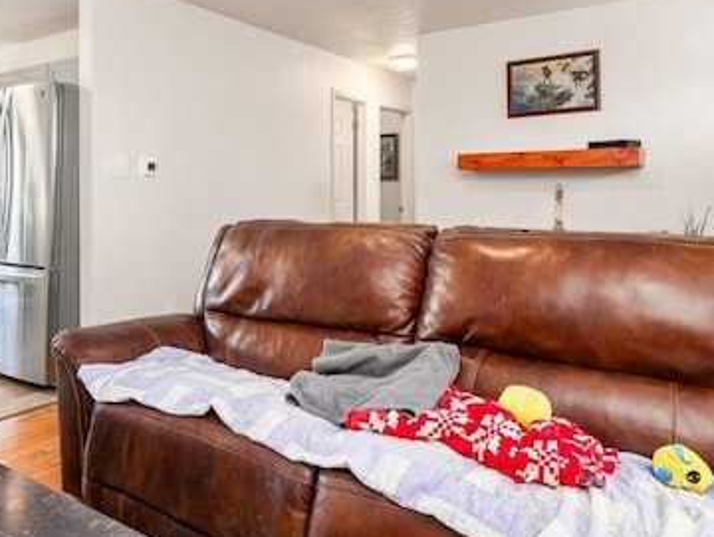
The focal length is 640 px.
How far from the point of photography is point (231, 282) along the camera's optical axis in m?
2.45

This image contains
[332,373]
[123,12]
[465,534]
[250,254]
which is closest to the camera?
[465,534]

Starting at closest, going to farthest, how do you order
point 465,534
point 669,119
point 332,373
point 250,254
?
point 465,534 → point 332,373 → point 250,254 → point 669,119

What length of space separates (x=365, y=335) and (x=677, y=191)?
2.95 m

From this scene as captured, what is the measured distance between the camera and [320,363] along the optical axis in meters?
1.95

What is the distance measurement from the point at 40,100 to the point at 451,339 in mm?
2767

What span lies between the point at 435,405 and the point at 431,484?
0.36 metres

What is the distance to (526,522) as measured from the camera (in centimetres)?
130

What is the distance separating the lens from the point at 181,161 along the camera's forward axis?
4.03m

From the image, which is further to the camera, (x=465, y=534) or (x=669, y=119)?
(x=669, y=119)

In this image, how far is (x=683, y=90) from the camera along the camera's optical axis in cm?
416

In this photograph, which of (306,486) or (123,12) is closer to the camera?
(306,486)

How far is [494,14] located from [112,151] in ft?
9.18

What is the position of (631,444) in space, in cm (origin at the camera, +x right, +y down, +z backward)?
(65, 41, -171)

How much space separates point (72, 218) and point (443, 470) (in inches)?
114

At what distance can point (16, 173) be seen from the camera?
3.55 metres

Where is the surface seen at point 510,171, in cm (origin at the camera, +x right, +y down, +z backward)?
(109, -72, -475)

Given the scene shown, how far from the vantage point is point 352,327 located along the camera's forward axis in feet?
7.18

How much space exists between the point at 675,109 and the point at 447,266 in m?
2.88

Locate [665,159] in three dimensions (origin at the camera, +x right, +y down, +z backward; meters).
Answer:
(1.91, -0.71, -4.27)

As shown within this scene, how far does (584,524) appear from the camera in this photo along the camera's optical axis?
1.28 metres

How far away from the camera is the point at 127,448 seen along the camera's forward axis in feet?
6.07

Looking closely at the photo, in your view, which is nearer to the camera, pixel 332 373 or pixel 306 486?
pixel 306 486
